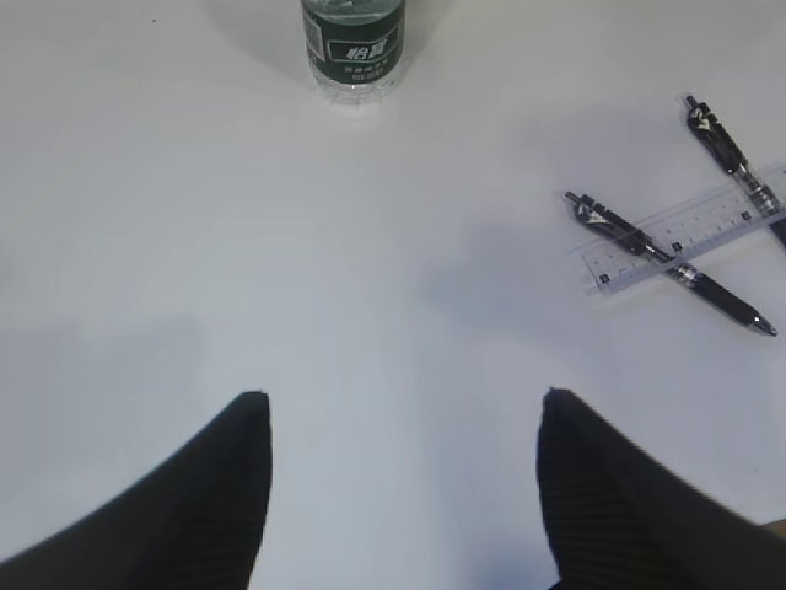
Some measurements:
| distance from fingertips to the bottle (cm) | 26.1 |
| distance from fingertips to the ruler (cm) | 33.2 |
